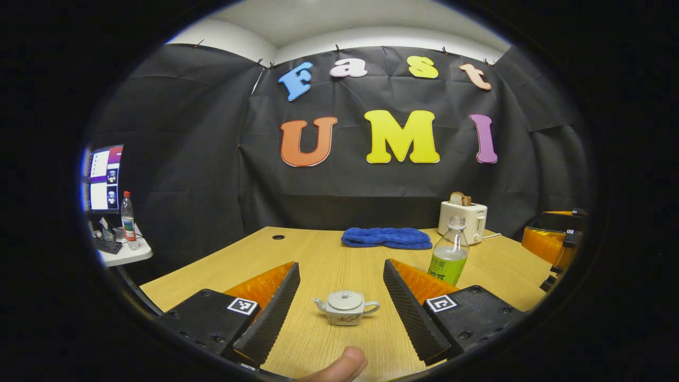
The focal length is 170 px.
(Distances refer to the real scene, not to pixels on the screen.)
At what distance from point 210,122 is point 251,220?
2.203 feet

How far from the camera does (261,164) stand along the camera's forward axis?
808mm

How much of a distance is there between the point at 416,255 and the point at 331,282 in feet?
0.936

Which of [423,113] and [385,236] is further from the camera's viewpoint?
[423,113]

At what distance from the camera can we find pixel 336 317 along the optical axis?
0.178m

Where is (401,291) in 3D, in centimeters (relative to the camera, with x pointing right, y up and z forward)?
(4.4, -7.7, 9.4)

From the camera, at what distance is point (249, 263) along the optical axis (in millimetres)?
398

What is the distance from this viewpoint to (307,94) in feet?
2.647

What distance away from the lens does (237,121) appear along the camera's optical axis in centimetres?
79.2

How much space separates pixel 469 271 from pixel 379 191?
0.504 m

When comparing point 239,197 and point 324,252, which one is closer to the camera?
point 324,252

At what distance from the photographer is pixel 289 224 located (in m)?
0.811

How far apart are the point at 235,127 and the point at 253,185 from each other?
0.423m

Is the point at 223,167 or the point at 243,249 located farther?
the point at 223,167

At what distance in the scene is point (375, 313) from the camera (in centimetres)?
22.7

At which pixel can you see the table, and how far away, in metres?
[329, 255], 0.500 metres

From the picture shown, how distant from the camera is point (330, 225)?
75.8cm

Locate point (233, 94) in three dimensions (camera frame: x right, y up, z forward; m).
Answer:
(-0.658, 0.709, 0.719)

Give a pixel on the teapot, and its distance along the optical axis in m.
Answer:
[346,307], 0.178 m
